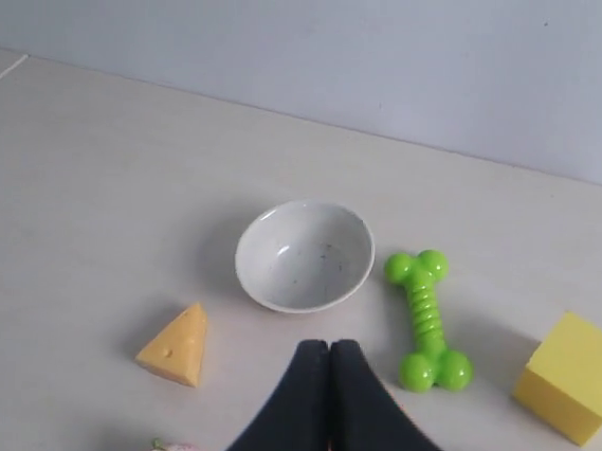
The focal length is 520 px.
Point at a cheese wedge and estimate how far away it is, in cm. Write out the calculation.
Location: (174, 355)
Endpoints: (164, 328), (200, 366)
Apparent size = sqrt((200 - 164)^2 + (366 - 328)^2) = 52 px
Physical size: about 4.6 cm
Distance from the camera = focal length * physical size / apparent size = 520 * 4.6 / 52 = 46.0 cm
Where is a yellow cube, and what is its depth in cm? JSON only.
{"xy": [573, 381], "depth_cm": 37.2}
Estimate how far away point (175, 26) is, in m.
0.64
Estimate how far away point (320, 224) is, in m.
0.51
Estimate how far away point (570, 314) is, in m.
0.41
